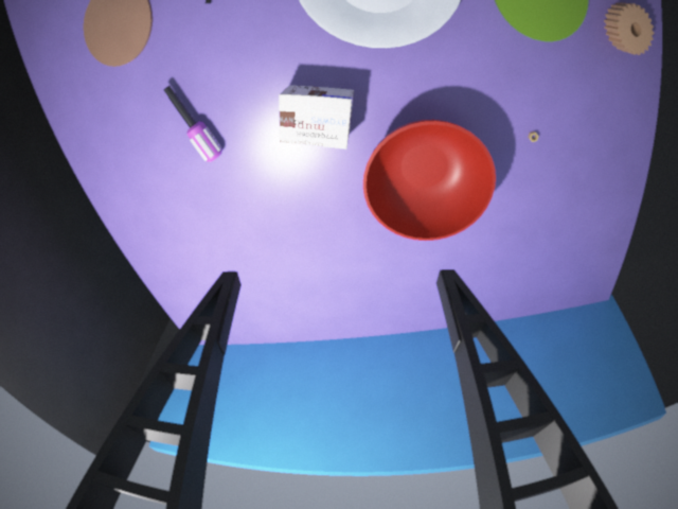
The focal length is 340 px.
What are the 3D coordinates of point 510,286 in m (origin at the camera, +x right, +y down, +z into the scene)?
(0.237, 0.045, 0.431)

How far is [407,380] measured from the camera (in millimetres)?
444

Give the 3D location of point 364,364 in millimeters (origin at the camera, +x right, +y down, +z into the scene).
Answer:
(38, 161, 483)

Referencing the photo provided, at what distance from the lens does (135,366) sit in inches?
22.37

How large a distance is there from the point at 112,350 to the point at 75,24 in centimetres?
53.4

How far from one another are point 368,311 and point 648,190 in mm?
1605

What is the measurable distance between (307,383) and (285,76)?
1.329 ft

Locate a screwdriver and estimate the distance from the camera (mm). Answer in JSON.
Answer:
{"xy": [196, 130], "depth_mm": 307}

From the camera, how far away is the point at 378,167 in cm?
32.2

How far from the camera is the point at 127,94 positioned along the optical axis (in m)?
0.299

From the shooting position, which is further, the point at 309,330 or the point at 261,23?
the point at 309,330

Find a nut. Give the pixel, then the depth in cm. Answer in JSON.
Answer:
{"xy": [535, 138], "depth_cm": 29.5}

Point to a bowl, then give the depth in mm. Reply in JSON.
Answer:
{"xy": [429, 180], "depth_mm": 341}

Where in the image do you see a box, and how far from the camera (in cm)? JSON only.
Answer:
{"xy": [315, 116], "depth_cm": 27.4}

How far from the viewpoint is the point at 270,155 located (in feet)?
1.122

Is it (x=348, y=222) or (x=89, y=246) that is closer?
(x=348, y=222)

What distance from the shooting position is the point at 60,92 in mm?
291

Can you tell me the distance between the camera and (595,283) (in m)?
0.414

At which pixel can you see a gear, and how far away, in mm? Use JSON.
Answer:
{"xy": [622, 25], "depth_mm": 186}

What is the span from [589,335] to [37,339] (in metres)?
0.835

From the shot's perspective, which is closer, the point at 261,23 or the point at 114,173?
the point at 261,23

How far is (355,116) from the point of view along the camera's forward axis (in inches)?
12.14

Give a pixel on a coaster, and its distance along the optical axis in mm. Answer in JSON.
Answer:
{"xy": [117, 30], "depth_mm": 247}
